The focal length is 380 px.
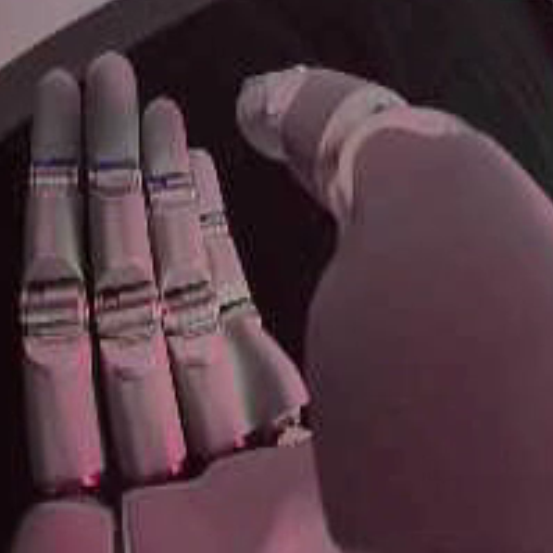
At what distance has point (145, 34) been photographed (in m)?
0.296

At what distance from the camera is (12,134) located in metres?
0.231

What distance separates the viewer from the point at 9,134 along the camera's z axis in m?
0.230

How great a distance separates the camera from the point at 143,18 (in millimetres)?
277
